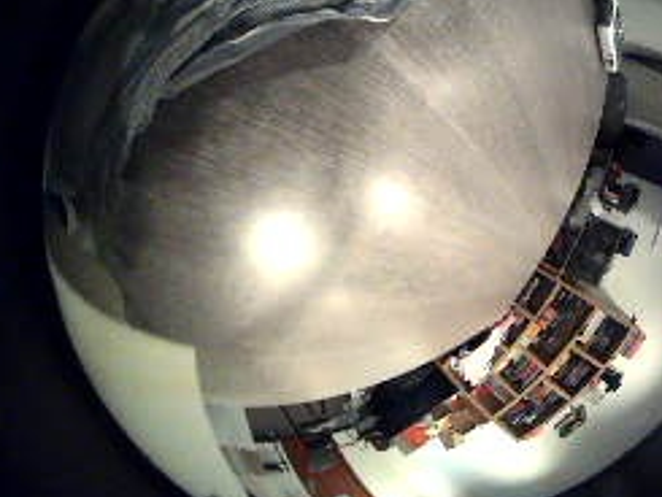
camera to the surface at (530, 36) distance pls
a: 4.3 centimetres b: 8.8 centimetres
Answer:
a: 4.3 centimetres
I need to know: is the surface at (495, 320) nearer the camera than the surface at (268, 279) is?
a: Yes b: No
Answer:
b: No
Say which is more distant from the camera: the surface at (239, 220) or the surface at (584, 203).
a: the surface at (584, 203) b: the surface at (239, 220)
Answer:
a: the surface at (584, 203)
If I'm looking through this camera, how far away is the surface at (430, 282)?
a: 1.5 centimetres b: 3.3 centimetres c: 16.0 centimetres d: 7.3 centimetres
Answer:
c: 16.0 centimetres
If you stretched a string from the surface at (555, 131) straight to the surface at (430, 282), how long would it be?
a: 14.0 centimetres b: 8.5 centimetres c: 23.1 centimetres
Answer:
c: 23.1 centimetres
